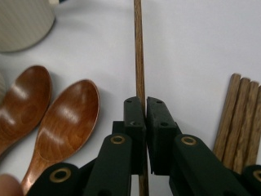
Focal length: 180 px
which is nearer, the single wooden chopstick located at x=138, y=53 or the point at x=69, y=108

the single wooden chopstick located at x=138, y=53

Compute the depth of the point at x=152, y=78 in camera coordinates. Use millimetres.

161 millimetres

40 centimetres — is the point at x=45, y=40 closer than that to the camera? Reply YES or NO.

YES

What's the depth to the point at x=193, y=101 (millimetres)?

150 millimetres

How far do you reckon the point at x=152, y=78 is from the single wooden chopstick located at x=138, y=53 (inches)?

1.9 inches

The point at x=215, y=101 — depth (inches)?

5.9 inches

